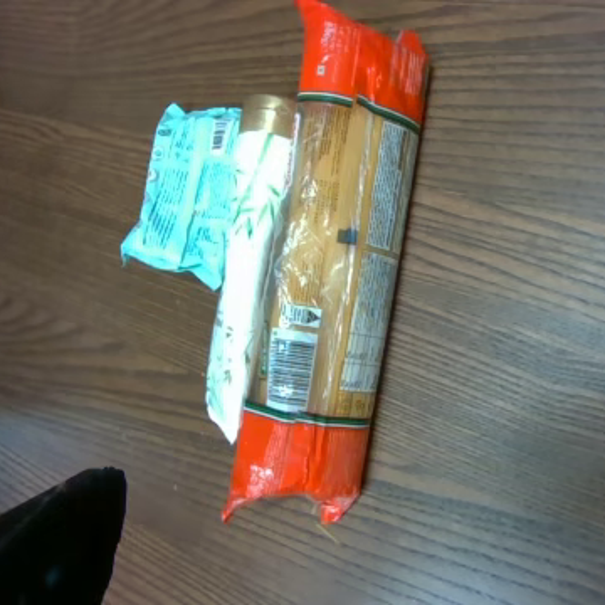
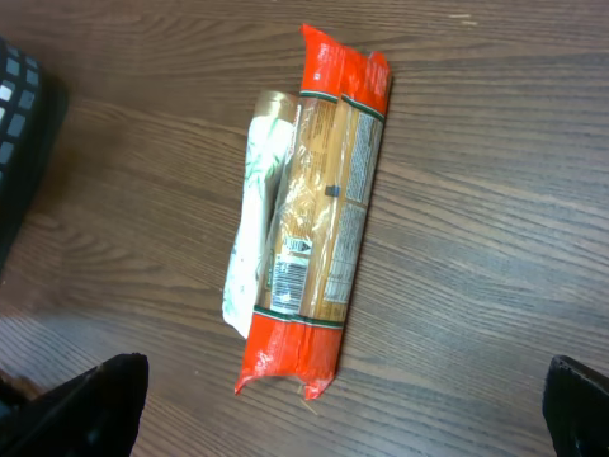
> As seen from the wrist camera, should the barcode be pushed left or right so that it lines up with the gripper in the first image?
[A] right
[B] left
[A]
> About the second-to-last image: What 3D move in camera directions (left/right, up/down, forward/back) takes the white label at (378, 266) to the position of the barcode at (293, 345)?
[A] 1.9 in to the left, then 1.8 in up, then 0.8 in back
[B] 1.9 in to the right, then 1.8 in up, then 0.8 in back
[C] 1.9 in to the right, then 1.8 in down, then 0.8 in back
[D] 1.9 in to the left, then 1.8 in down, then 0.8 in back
[D]
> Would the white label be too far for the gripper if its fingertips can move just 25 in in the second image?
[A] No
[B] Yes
[A]
